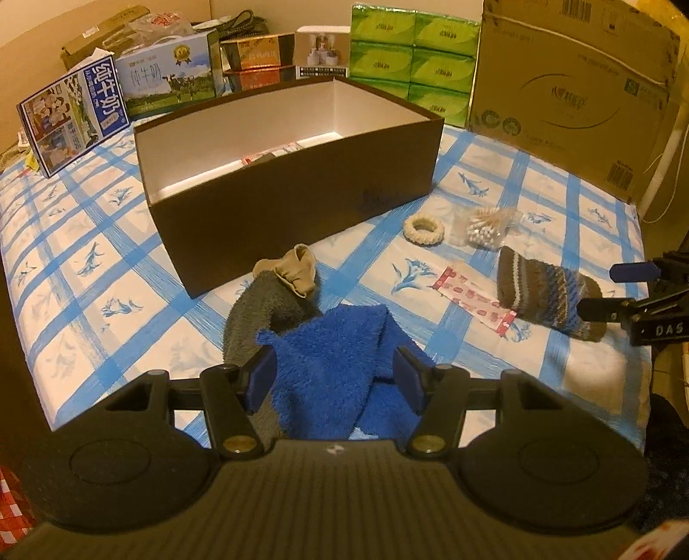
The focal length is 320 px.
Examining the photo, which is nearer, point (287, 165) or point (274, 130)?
point (287, 165)

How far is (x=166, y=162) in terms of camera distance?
1.351ft

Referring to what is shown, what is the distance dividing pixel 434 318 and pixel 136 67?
89.7 centimetres

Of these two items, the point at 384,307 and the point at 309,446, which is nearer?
the point at 309,446

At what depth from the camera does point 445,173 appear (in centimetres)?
46.5

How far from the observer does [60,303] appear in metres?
0.293

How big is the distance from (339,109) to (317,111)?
1.54 inches

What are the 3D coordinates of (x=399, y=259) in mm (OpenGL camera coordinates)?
(70, 16, -343)

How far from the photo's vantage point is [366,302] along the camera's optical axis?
30.5 centimetres

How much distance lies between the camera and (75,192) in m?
0.462

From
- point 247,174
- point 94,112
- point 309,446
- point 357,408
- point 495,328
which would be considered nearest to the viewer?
point 309,446

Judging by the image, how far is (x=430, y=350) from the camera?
271 mm

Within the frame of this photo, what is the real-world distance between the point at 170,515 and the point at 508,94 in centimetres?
70.4

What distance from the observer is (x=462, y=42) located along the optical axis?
0.478m

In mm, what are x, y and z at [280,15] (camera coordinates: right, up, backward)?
(-251, 1194, -1120)

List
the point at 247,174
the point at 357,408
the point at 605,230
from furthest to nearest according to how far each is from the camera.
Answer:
the point at 605,230
the point at 247,174
the point at 357,408

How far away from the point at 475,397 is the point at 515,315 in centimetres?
24.2

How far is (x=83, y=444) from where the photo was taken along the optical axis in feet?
0.154

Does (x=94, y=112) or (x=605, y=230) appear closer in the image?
(x=605, y=230)

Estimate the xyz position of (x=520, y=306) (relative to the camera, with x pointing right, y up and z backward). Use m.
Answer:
(0.184, -0.032, -0.279)

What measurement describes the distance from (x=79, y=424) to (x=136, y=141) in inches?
16.36

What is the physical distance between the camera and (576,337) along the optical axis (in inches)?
10.60

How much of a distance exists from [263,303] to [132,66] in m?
0.819
